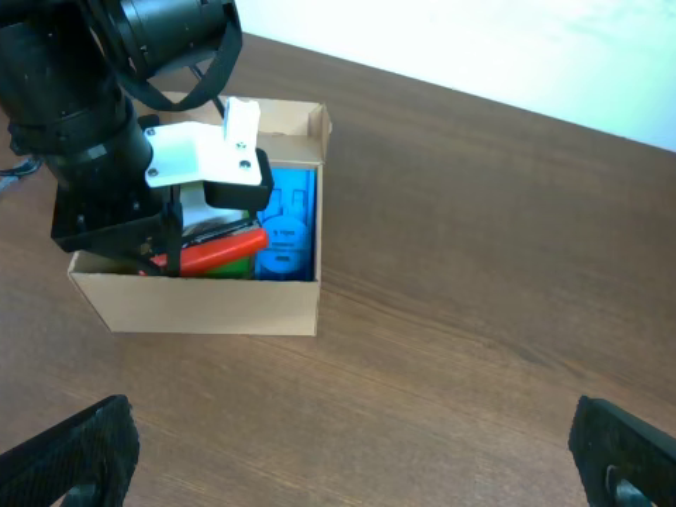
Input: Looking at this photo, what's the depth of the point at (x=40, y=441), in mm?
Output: 73 millimetres.
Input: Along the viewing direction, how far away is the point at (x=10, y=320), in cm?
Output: 43.3 centimetres.
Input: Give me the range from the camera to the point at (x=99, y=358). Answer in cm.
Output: 41.9 centimetres.
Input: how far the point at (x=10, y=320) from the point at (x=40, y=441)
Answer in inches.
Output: 17.5 inches.
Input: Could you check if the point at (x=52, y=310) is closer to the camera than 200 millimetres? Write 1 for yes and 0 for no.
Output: 0
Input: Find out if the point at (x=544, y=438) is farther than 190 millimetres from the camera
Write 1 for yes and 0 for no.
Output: 1
